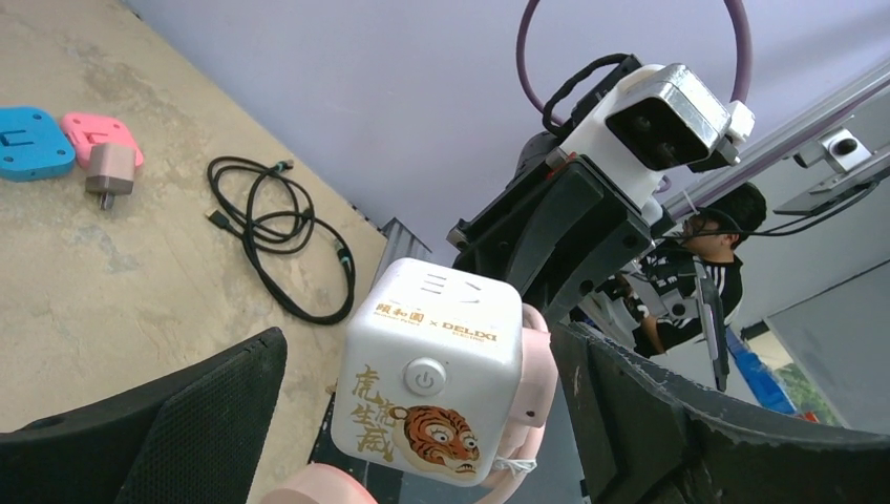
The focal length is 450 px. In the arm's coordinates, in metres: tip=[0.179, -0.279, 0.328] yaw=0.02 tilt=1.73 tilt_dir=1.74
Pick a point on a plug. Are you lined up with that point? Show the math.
Plug: pixel (112, 156)
Going straight down, the gripper lands: below the image
Error right in the image ≈ -0.171 m
Error up in the image ≈ 0.282 m
Image right, in the arm's axes = (cos(yaw), sin(yaw)) = (cos(0.02), sin(0.02)) = (1.000, 0.020)
Image up, in the arm's axes = (-sin(yaw), cos(yaw)) = (-0.020, 1.000)
Move = error right · image right + error up · image up = -0.171 · (1.000, 0.020) + 0.282 · (-0.020, 1.000) = (-0.177, 0.279) m
Goal = tip + move = (0.179, -0.279) + (-0.177, 0.279) = (0.002, 0.000) m
Distance to move = √((-0.177)² + 0.279²) = 0.330 m
Lined up (within 0.02 m)? 0.330 ≥ 0.02, so no
